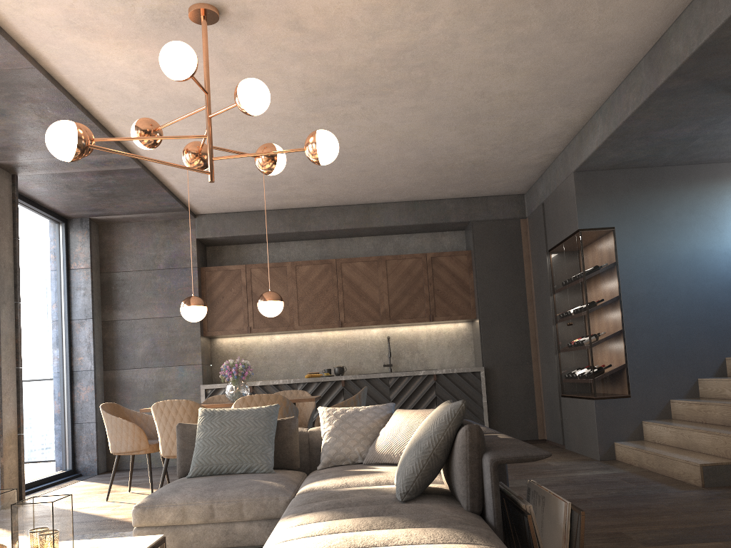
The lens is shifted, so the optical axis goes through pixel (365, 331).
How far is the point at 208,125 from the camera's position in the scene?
3550 millimetres

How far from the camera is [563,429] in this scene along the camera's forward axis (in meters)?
6.88

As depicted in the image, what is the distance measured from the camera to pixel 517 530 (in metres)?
2.62

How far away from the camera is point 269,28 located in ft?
12.6

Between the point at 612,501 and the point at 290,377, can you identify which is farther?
the point at 290,377

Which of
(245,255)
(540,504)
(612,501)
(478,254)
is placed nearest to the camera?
(540,504)

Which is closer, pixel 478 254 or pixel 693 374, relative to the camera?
pixel 693 374

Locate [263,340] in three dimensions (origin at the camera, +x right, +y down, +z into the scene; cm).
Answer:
(-132, 11, 815)

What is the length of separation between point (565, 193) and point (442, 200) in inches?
71.8

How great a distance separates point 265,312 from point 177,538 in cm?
271

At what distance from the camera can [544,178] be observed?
699 centimetres

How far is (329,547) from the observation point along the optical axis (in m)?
2.00

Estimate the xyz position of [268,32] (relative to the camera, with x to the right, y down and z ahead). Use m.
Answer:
(-0.60, -1.84, 3.87)

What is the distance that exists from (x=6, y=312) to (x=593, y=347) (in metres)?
5.37

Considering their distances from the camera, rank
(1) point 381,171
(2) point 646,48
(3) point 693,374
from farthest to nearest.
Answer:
(1) point 381,171
(3) point 693,374
(2) point 646,48

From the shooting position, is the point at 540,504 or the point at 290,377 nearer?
the point at 540,504

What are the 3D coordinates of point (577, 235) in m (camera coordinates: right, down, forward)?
(2.05, -0.94, 6.11)

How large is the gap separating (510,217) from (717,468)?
4.20 meters

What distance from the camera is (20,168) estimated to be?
18.8 feet

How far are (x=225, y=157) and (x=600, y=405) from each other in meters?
4.16

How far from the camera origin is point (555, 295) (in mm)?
6893

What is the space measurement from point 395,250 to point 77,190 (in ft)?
12.5

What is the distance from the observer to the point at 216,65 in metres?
4.22
